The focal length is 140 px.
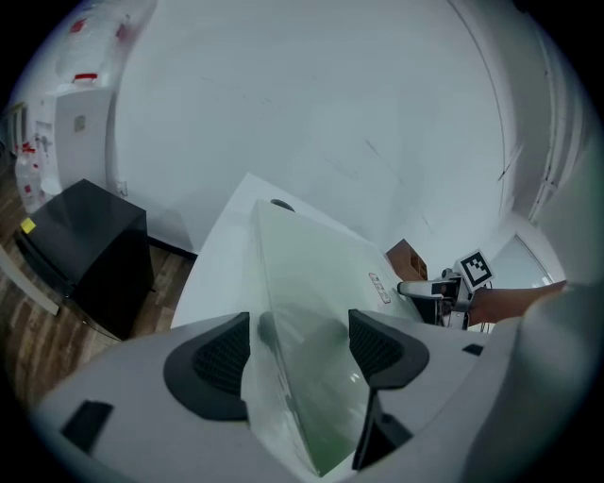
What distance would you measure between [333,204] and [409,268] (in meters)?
0.454

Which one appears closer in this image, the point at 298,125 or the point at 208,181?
the point at 298,125

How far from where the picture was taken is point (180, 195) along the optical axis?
55.4 cm

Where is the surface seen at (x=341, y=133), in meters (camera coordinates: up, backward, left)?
(0.429, -0.469, -0.154)

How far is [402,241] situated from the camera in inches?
24.04

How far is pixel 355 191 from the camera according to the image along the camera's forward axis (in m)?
0.653

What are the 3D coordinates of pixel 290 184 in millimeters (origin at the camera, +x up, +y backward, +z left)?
(256, -601, 52)

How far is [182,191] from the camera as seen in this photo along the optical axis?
0.540 m

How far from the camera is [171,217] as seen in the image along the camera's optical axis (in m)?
0.618

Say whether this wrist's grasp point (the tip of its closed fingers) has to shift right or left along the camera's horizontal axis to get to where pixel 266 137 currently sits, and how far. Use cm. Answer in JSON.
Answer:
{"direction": "left", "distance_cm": 14.2}

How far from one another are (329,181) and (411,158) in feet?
1.435

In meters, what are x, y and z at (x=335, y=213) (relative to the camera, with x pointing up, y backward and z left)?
(0.150, -0.729, -0.176)

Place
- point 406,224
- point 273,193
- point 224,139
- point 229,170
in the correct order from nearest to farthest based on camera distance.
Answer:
point 273,193
point 224,139
point 229,170
point 406,224

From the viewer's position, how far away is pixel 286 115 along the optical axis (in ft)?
1.353

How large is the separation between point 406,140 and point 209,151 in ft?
2.804

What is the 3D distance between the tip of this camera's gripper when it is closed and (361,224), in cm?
78.1

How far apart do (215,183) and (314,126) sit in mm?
477

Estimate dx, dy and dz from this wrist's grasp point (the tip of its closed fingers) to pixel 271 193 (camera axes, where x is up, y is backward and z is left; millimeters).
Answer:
(180, -246, 88)

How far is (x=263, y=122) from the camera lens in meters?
0.419

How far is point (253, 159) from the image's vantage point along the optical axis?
51.0 cm

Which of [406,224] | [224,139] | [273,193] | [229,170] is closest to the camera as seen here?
[273,193]

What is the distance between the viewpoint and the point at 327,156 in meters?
0.531

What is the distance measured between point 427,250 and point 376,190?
0.980 meters

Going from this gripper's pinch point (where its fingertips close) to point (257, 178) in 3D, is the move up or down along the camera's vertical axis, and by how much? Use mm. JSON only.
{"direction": "up", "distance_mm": 231}

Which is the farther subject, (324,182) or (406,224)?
(406,224)

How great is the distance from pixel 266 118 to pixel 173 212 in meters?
0.665
